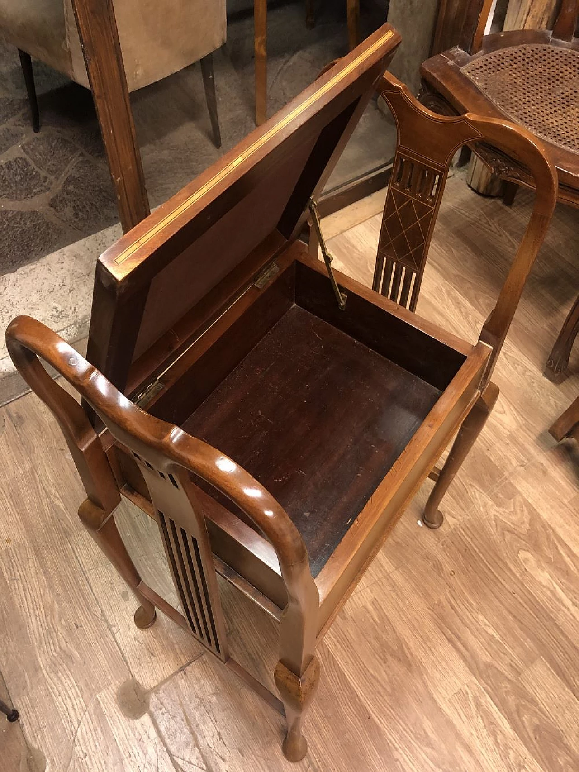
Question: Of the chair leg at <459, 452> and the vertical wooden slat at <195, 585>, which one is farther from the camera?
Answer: the chair leg

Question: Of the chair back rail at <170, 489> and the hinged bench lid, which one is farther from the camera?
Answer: the hinged bench lid

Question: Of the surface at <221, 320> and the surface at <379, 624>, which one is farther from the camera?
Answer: the surface at <379, 624>

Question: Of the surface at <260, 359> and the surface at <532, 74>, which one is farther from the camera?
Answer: the surface at <532, 74>

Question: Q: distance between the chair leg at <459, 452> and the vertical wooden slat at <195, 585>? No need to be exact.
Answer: around 47 centimeters

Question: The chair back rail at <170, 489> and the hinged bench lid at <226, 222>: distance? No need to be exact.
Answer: around 33 centimeters

